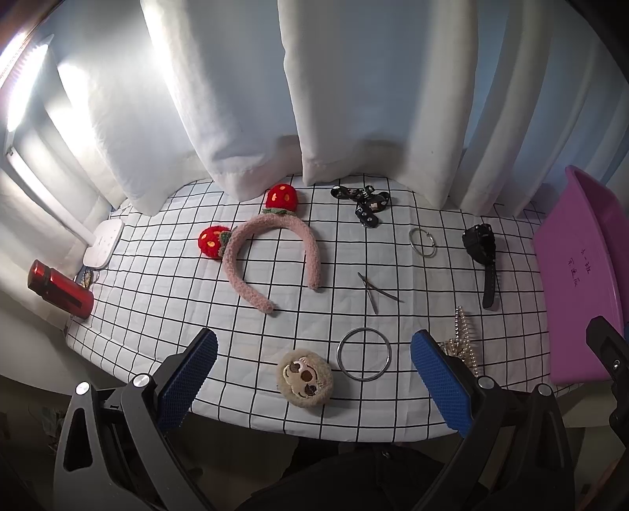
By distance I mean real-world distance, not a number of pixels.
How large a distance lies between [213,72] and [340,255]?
0.325 metres

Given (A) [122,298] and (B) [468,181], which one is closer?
(B) [468,181]

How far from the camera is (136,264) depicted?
401 millimetres

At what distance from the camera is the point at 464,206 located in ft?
1.216

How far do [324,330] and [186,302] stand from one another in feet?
0.743

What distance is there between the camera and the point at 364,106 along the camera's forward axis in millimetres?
310

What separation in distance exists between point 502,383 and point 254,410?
36.0 cm

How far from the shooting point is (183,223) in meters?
0.433

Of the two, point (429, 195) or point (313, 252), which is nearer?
point (313, 252)

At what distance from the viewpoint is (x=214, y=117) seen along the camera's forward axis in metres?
0.282

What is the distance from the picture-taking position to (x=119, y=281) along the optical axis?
0.385 meters

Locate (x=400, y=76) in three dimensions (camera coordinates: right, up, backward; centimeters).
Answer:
(12.4, 27.2, -25.8)

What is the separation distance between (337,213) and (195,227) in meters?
0.270

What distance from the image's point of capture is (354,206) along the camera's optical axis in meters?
0.408

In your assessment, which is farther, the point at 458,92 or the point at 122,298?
the point at 122,298

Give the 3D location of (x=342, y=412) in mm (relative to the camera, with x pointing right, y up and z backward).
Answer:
(34, -189, -262)

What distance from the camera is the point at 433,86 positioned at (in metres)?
0.214

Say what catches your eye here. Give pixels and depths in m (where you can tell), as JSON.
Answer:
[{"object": "black bow", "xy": [364, 203], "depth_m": 0.400}, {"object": "silver bangle", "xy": [365, 355]}, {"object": "purple plastic tub", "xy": [578, 275]}, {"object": "plush sloth clip", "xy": [305, 377], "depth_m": 0.255}, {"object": "black watch", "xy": [482, 256], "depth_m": 0.310}, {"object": "pink strawberry headband", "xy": [312, 261], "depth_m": 0.342}]
